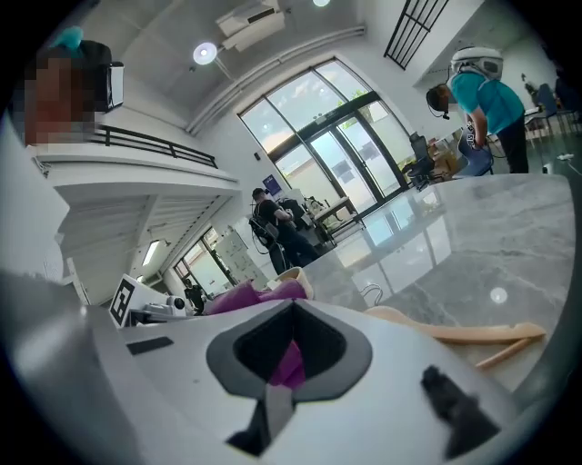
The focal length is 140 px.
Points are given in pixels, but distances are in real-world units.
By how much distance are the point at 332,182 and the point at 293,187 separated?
3.314ft

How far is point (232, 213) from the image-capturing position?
140.68 inches

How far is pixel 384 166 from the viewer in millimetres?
2998

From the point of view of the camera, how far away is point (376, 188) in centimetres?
313.2

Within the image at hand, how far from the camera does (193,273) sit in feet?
15.248

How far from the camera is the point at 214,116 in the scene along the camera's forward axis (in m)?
2.959

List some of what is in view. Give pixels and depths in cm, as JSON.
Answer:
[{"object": "cloth", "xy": [243, 297], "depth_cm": 14.8}]

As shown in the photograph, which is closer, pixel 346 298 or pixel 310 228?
pixel 346 298

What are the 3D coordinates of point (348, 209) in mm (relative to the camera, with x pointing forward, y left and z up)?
(3308, -1394, 578)

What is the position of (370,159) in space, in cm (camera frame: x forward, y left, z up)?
(303.7, -198.8, 188.2)

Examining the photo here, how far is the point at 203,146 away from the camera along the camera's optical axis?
336.1 cm

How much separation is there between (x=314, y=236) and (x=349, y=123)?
3177mm

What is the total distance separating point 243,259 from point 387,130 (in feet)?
16.873

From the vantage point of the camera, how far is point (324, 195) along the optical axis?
339.5 cm

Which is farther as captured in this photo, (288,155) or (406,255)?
(288,155)

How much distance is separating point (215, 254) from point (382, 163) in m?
5.823

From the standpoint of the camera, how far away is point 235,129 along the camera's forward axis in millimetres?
3139
